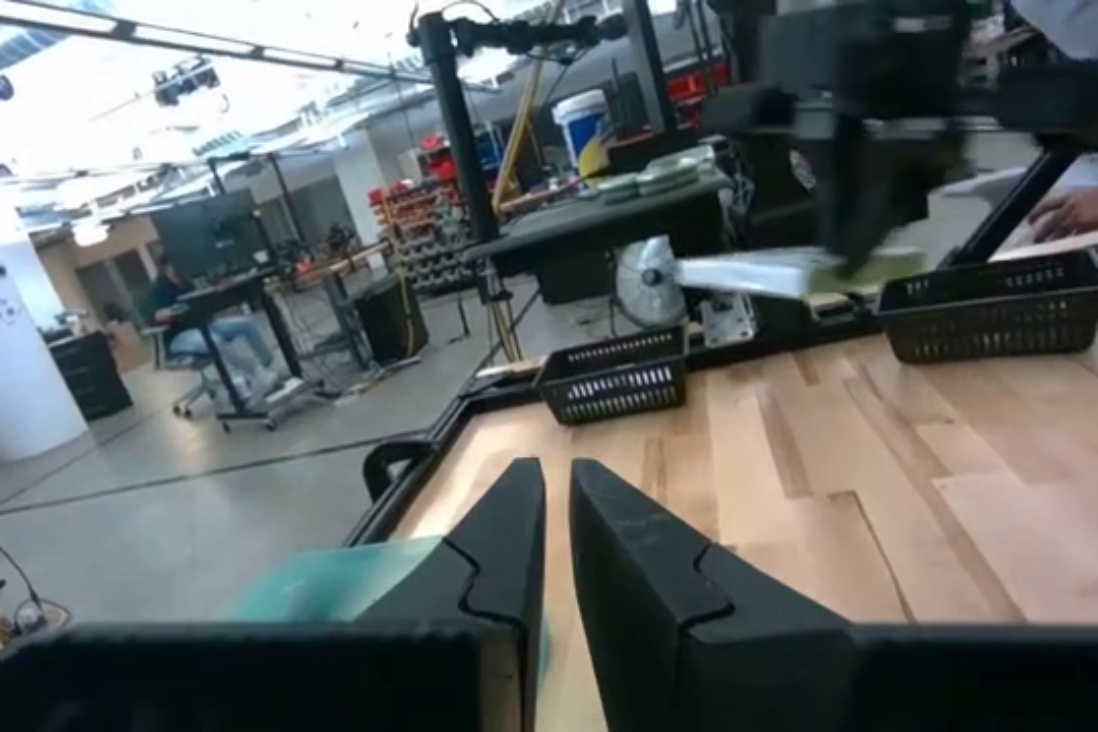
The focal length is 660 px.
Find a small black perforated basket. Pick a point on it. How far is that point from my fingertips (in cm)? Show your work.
Where the fingertips would meet: at (557, 487), depth ~ 11.0 cm
Small black perforated basket: at (604, 379), depth ~ 63.1 cm
Forward = object depth - fingertip depth = 63.1 - 11.0 = 52.1 cm
Right of the fingertips ~ 9.4 cm
Down from the fingertips ~ -1.2 cm
Straight-line distance = sqrt(forward**2 + right**2 + down**2) = sqrt(52.1**2 + 9.4**2 + (-1.2)**2) = 53.0 cm
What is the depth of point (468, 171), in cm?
111.8
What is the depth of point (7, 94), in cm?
446.1
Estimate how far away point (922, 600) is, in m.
0.321
